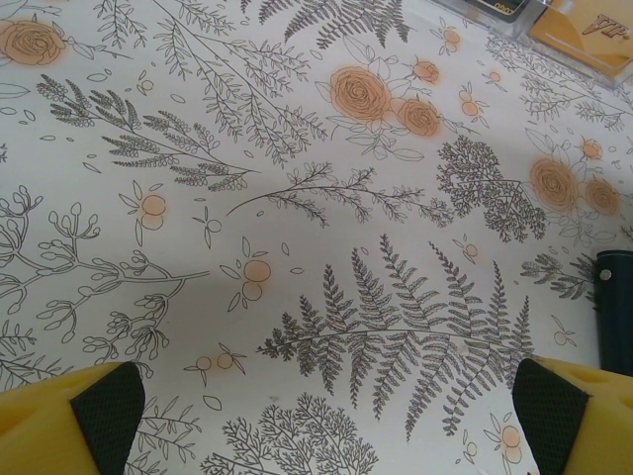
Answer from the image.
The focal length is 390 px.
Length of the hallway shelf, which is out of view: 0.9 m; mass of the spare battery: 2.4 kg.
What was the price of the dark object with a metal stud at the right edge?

The price of that object cannot be determined from the photo.

The surface at <373, 182> is how far from the camera? Answer in a sentence.

The surface at <373, 182> appears at a camera distance of 22.1 cm.

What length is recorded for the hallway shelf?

0.9 m

Quick check: how far is the worktop @ <297, 198> from the surface at <376, 335>? Answer in a sentence.

As the crow flies, the worktop @ <297, 198> to the surface at <376, 335> is 8.2 cm.

Which one is closer to the lens, the worktop @ <297, 198> or the surface at <213, 377>, in this image? Answer in a sentence.

Between the surface at <213, 377> and the worktop @ <297, 198>, the nearer to the camera turns out to be the surface at <213, 377>.

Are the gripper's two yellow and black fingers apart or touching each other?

The two fingers are apart, with a wide gap between them.

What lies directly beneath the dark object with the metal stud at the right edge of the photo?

The botanical-patterned surface

Give me the range from the camera to the surface at <376, 335>. Answer in a sentence.

The image puts the surface at <376, 335> at a depth of 19.4 cm.

